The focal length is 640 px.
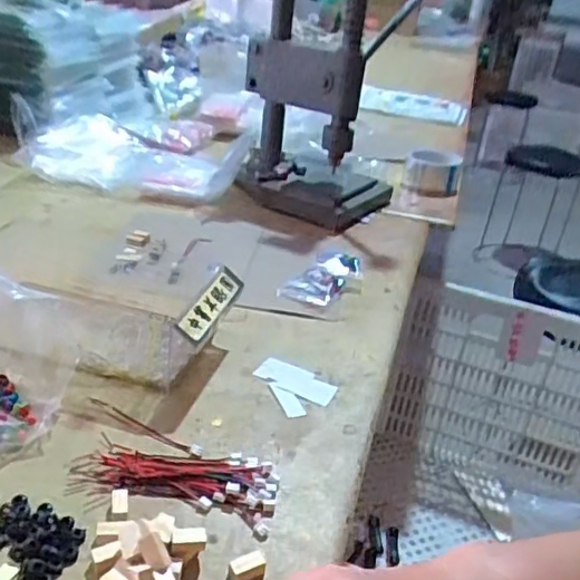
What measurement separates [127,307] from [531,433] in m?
0.727

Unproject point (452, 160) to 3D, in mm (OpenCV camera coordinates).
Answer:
(273, -218, 1098)

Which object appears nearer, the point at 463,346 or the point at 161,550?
the point at 161,550

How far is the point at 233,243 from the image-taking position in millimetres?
809

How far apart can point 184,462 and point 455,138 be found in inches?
48.47

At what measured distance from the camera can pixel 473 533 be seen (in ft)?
3.142

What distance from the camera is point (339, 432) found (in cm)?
50.4

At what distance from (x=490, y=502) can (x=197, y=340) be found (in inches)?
28.10

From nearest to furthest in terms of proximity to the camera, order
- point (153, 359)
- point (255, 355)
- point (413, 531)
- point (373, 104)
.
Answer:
point (153, 359)
point (255, 355)
point (413, 531)
point (373, 104)

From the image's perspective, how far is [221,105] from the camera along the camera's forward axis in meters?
1.238

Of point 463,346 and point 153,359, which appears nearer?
point 153,359

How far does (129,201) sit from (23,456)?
53.7cm

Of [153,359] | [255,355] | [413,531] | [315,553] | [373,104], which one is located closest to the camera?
[315,553]

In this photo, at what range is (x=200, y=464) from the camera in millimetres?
446

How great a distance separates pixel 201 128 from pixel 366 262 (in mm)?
538

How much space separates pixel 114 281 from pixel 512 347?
644mm

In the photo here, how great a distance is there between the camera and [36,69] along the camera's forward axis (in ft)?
3.421

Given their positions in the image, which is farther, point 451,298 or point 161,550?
point 451,298

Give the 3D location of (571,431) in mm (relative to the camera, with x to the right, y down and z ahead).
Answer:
(452, 227, 1021)

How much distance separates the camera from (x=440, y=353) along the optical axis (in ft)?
3.489

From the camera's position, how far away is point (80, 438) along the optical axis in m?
0.461

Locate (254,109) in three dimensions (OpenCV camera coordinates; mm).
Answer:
(-71, -363, 1314)

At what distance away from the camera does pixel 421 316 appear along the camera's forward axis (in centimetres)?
104.0
